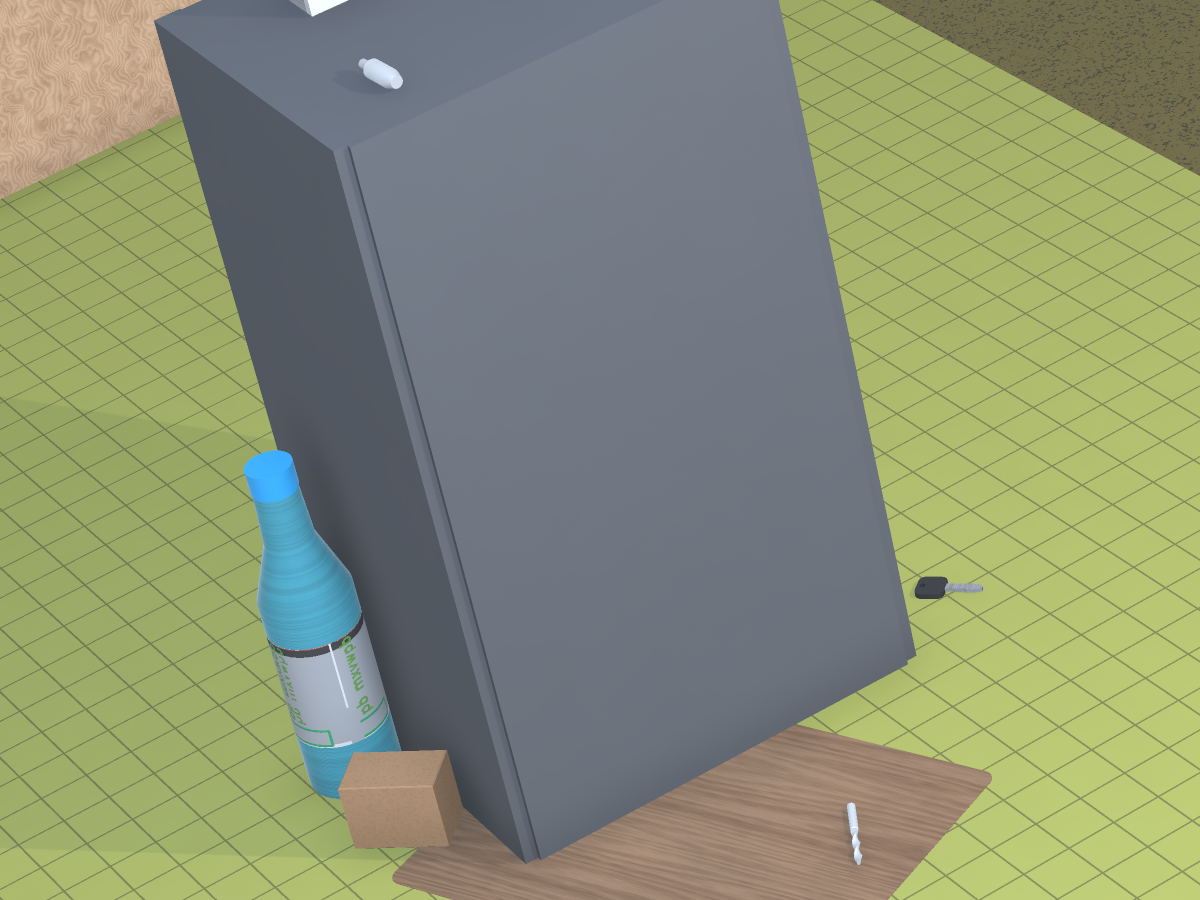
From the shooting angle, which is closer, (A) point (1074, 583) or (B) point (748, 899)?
(B) point (748, 899)

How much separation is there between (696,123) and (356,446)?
28.2 centimetres

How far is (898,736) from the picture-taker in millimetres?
2985

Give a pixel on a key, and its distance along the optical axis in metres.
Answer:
[940,587], 3.100 metres

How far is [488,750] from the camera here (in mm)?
2921

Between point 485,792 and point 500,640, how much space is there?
0.426 ft

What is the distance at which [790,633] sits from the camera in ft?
9.80

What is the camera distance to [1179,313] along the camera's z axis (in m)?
3.31

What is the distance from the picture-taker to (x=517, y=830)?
115.81 inches

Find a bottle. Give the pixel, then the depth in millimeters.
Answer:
(315, 632), 2980 millimeters

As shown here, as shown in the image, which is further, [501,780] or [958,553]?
[958,553]

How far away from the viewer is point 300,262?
111.20 inches

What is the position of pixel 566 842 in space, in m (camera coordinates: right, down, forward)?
(-0.020, 0.235, 2.960)

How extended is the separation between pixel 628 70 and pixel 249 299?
1.023 ft

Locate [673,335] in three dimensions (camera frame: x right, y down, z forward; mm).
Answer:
(42, -66, 2852)

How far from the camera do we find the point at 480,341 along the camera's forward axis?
278.4cm

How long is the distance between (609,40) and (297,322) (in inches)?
10.68

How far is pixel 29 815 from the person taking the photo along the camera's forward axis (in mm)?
3103

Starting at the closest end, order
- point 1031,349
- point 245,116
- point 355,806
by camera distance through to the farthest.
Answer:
point 245,116
point 355,806
point 1031,349
